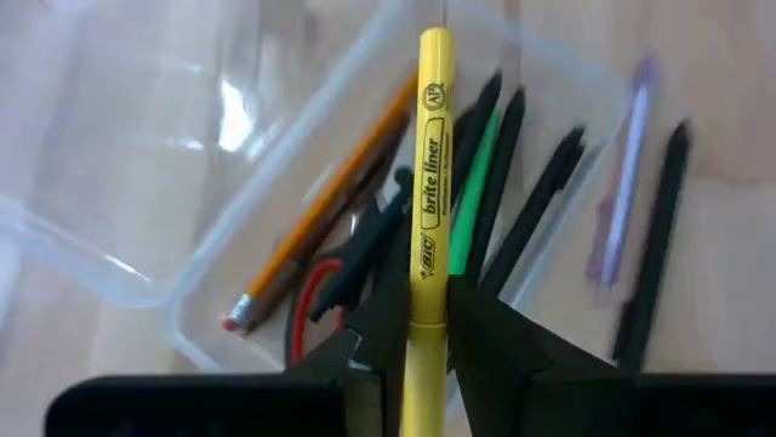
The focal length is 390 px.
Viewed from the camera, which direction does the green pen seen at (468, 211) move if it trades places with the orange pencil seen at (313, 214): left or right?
Left
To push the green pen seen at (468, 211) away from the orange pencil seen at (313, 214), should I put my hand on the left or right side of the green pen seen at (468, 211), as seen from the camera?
Left
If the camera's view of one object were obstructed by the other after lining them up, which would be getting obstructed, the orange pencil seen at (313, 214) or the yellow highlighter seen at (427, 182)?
The orange pencil
